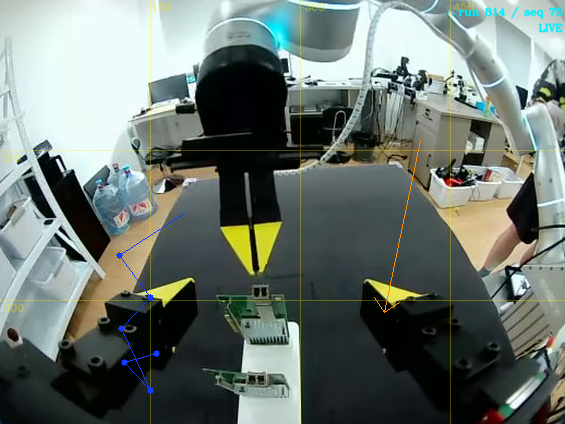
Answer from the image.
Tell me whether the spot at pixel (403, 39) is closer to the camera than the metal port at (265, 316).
no
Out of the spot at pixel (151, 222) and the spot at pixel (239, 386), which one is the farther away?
the spot at pixel (151, 222)
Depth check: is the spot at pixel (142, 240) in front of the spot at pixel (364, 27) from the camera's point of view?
yes
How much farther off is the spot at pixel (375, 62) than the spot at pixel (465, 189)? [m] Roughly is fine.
approximately 0.8 metres
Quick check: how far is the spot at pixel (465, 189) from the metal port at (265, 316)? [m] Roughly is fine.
approximately 2.0 metres
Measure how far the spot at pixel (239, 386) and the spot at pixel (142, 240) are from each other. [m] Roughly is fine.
approximately 1.8 metres
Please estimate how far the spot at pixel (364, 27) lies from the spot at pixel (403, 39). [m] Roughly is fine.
approximately 0.5 metres
